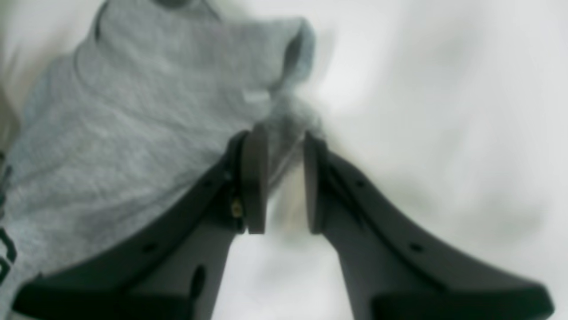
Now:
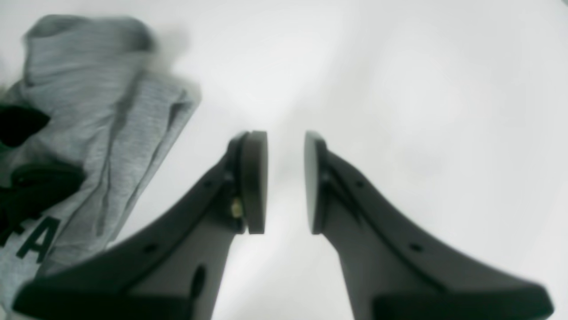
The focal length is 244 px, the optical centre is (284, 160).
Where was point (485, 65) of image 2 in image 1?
out of view
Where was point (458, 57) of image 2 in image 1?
out of view
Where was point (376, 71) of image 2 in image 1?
out of view
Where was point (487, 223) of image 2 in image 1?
out of view
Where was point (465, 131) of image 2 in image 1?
out of view
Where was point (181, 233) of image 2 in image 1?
on the gripper
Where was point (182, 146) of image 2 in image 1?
[281, 199]
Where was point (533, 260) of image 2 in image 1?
out of view
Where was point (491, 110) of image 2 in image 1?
out of view
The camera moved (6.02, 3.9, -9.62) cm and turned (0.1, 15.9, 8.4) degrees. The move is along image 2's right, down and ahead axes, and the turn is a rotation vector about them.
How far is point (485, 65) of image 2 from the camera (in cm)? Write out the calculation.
In image 1: out of view, so can't triangulate
Estimated depth ≈ 24.6 cm
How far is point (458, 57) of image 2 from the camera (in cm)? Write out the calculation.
In image 1: out of view, so can't triangulate
Estimated depth ≈ 24.8 cm
